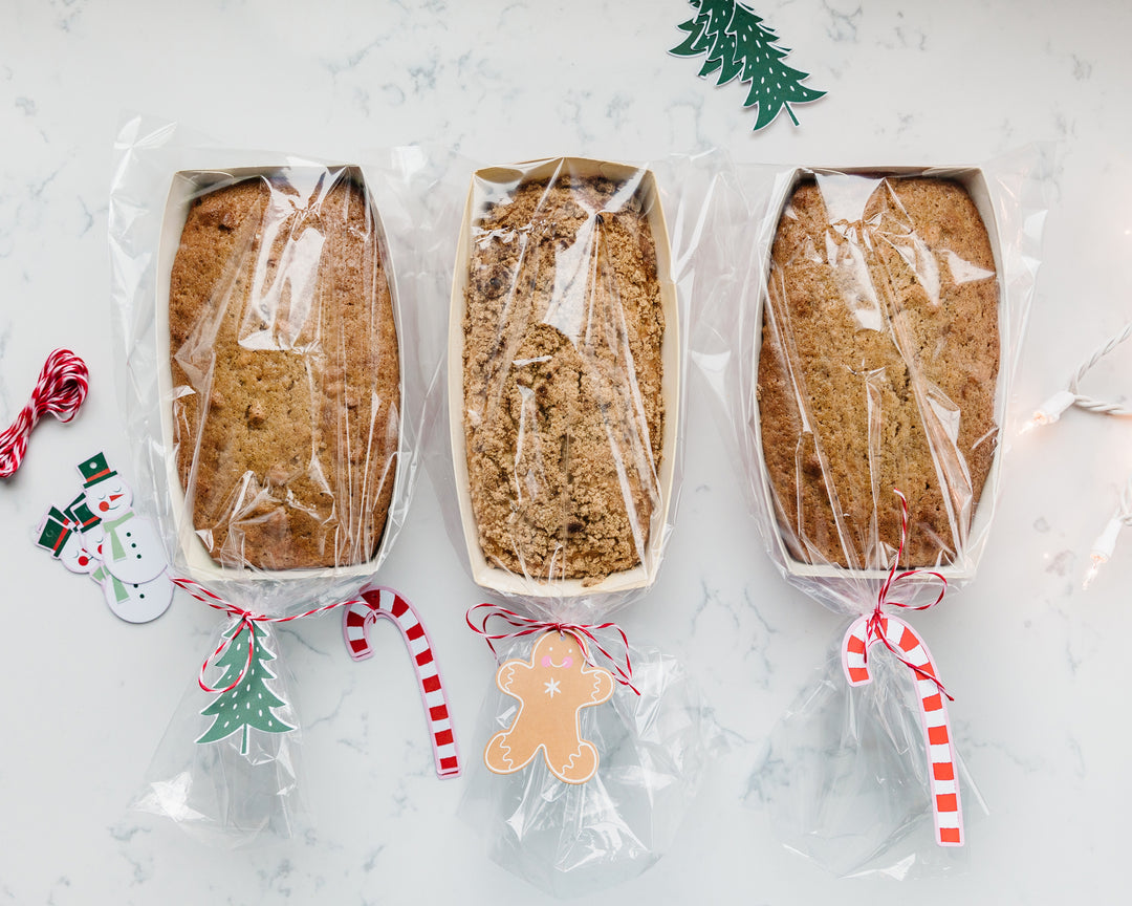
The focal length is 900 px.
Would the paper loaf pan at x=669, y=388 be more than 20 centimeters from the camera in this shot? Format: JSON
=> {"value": true}
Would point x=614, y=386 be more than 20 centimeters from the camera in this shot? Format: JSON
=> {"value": true}
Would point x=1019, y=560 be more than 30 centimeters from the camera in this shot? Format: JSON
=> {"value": true}
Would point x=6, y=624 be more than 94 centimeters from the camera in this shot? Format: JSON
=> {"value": false}
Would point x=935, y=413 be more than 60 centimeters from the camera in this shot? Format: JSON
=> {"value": false}
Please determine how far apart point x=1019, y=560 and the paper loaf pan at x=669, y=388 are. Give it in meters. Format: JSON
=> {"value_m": 0.209}
